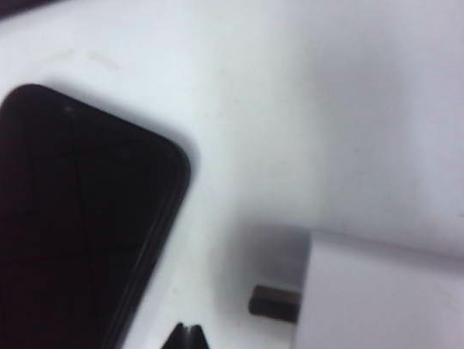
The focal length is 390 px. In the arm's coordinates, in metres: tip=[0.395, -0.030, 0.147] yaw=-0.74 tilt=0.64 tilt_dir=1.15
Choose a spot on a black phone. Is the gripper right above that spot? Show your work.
Black phone: pixel (64, 242)
Where the gripper would land: (236, 287)
Offset right in the image ~ -0.066 m
Offset up in the image ~ 0.016 m
Image right, in the arm's axes = (cos(yaw), sin(yaw)) = (cos(-0.74), sin(-0.74)) = (0.738, -0.674)
Image up, in the arm's axes = (-sin(yaw), cos(yaw)) = (0.674, 0.738)
Move = offset right * image right + offset up * image up = -0.066 * (0.738, -0.674) + 0.016 * (0.674, 0.738) = (-0.038, 0.056) m
Goal = tip + move = (0.395, -0.030) + (-0.038, 0.056) = (0.357, 0.026) m
Distance to move = sqrt((-0.038)**2 + 0.056**2) = 0.068 m
Lined up (within 0.02 m)? 0.068 >= 0.02, so no
